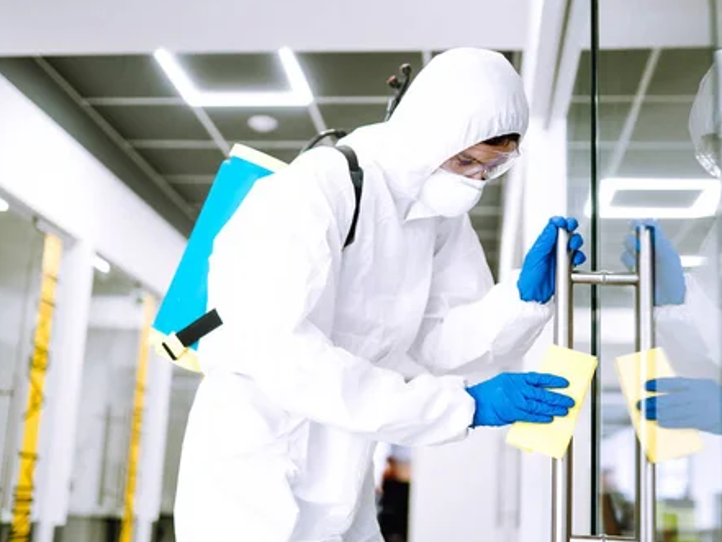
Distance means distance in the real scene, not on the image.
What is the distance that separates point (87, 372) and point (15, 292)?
3.34 feet

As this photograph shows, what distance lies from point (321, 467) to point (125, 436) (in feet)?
15.2

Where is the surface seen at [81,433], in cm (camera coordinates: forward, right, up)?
(536, -164, -95)

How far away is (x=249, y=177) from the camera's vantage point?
2.14 metres

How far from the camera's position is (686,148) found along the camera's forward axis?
37.4 inches

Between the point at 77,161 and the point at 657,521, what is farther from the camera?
the point at 77,161

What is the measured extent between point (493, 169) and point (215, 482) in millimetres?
815

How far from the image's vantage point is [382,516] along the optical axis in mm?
11550

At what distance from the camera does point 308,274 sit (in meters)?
1.58

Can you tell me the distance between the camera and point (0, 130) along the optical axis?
4312 mm

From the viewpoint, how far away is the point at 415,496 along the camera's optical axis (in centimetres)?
1120

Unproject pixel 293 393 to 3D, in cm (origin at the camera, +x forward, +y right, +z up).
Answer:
(156, -11, -21)

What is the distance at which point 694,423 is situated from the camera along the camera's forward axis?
2.85 feet

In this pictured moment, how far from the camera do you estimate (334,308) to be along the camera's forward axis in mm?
1767

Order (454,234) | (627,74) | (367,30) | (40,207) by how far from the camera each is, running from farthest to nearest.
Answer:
(40,207)
(367,30)
(454,234)
(627,74)

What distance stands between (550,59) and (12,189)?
275cm

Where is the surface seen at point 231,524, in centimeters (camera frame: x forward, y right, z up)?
(167, -24, -46)

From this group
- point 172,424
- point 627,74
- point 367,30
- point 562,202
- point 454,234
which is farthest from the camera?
point 172,424

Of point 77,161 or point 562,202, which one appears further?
point 77,161

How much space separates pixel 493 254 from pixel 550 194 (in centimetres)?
529

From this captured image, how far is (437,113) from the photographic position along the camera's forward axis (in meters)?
1.72

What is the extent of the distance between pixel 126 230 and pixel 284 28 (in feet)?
9.13

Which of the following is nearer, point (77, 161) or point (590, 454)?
point (590, 454)
